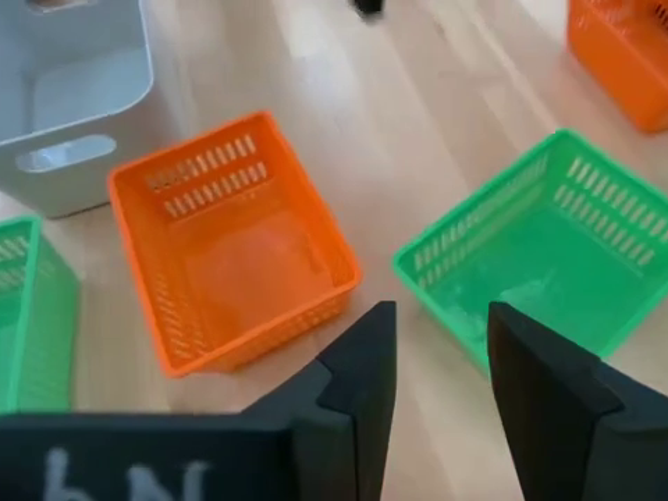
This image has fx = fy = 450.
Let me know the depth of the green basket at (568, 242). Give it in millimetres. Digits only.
314
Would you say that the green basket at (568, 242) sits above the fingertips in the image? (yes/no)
yes
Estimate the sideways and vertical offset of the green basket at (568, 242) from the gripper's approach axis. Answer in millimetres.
right by 109, down by 50
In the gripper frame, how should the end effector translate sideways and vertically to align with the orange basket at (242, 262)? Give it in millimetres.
left by 118, down by 62
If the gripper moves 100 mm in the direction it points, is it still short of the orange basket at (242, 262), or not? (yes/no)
yes
